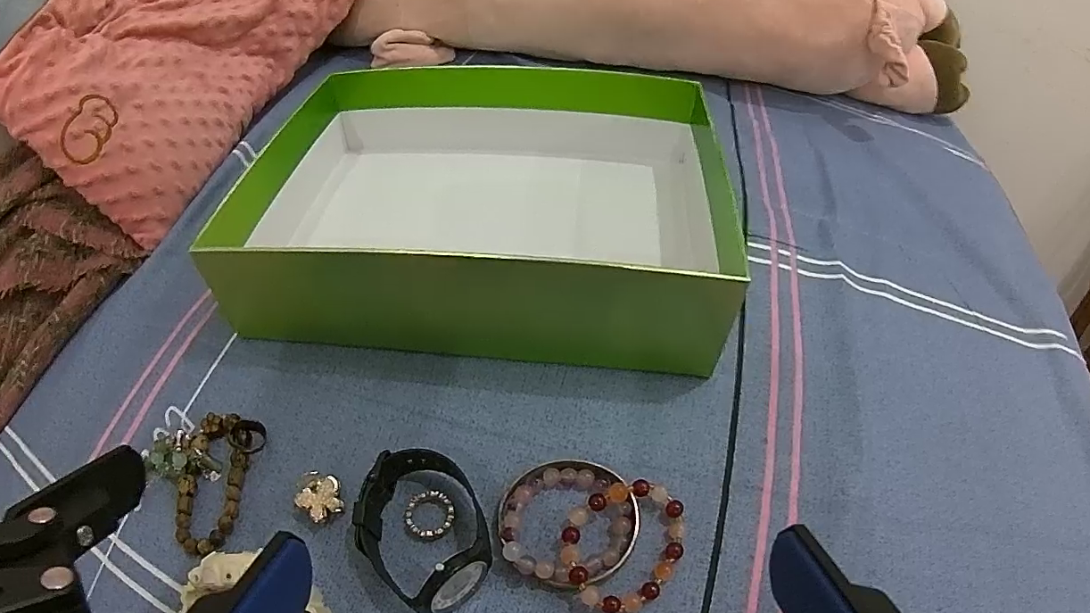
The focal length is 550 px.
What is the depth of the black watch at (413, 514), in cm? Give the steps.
Actual size ≈ 6.8 cm
Opposite edges: (373, 466), (475, 590)
Size in pixels = √((475 - 373)² + (590 - 466)²) = 161 px
Depth = focal length · actual size / size in pixels = 550 · 6.8 / 161 = 23.2 cm
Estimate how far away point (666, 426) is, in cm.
26.3
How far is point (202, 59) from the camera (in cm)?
37.6
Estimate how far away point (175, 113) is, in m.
0.335
